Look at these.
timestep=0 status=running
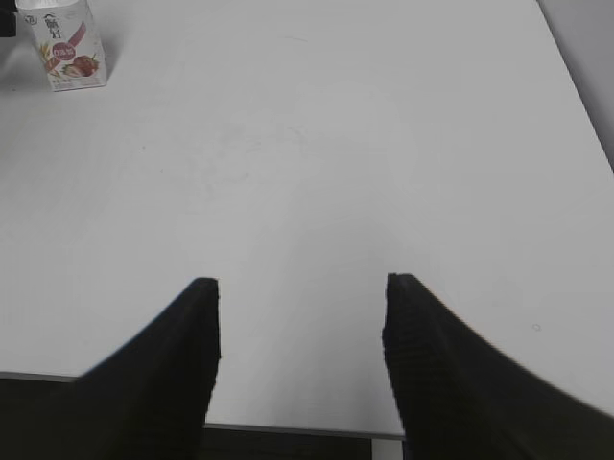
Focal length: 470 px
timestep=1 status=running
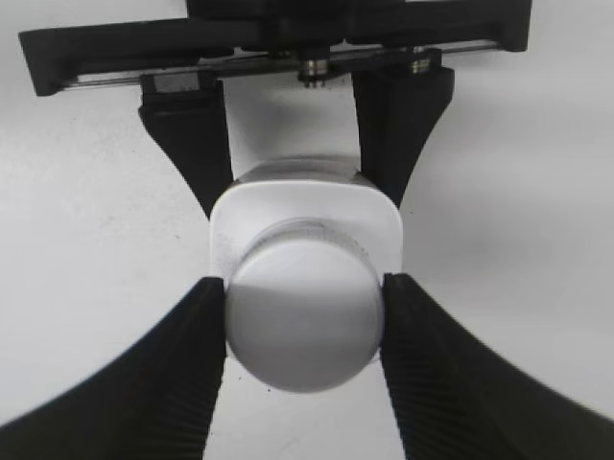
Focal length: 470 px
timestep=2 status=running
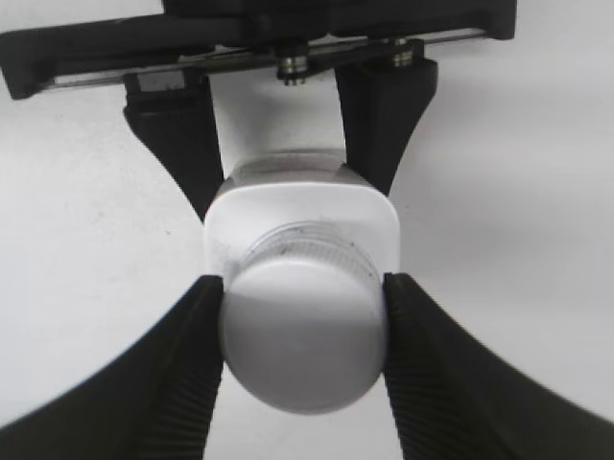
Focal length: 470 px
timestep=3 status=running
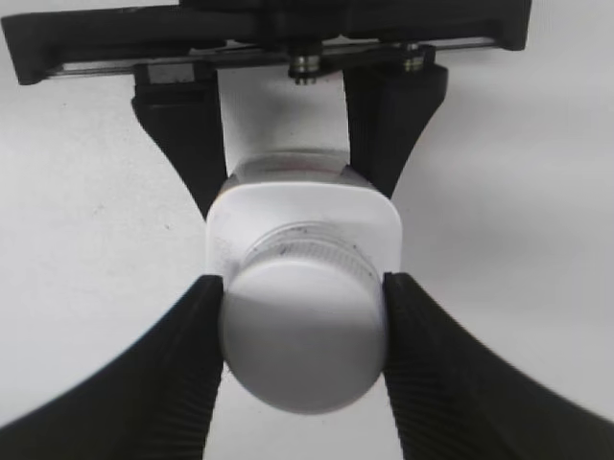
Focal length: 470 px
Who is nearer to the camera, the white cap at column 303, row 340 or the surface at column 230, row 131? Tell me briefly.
Looks like the white cap at column 303, row 340.
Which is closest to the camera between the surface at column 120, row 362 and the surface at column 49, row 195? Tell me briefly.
The surface at column 120, row 362.
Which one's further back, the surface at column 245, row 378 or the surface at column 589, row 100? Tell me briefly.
The farther one is the surface at column 589, row 100.
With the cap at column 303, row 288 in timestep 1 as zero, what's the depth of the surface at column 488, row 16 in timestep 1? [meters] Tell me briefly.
About 0.031 m.
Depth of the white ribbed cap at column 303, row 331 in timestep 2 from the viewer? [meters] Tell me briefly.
Maybe 0.094 m.
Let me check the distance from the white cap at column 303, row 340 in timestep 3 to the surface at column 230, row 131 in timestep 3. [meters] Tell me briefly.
My estimate is 0.140 m.
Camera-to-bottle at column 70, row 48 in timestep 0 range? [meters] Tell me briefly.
0.441 m, roughly.
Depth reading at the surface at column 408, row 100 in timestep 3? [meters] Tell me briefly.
I'd estimate 0.130 m.
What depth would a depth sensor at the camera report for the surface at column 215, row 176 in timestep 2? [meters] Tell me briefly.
Somewhere near 0.136 m.
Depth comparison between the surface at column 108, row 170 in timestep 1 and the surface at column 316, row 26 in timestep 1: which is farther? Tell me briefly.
Looks like the surface at column 108, row 170 in timestep 1.
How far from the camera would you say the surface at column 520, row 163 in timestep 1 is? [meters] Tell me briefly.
That's 0.221 m.
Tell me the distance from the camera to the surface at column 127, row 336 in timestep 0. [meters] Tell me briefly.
The depth is 0.338 m.
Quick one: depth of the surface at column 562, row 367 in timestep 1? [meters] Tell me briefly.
Roughly 0.239 m from the viewpoint.
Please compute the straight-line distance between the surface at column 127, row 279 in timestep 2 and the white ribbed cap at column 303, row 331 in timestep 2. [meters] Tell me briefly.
It's about 0.160 m.
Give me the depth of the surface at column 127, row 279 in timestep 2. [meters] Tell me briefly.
It's 0.228 m away.
